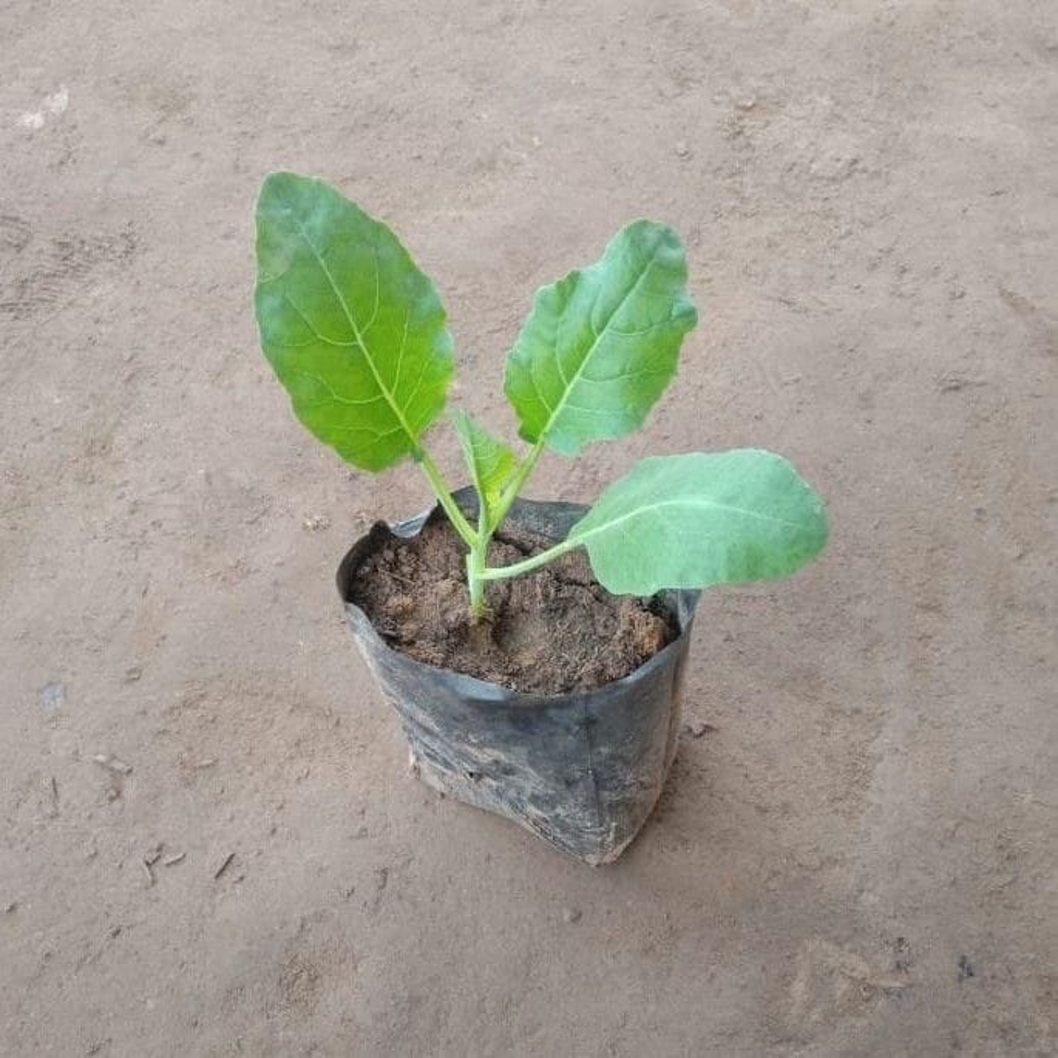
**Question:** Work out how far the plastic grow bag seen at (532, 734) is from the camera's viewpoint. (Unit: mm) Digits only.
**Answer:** 582

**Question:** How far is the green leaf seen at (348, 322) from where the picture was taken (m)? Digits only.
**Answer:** 0.533

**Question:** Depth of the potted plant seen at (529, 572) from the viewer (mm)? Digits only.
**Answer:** 607

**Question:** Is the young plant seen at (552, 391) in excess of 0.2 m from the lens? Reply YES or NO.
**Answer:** YES

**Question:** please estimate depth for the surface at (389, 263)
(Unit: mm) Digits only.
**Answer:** 529

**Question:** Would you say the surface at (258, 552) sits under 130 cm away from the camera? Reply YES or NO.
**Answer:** YES

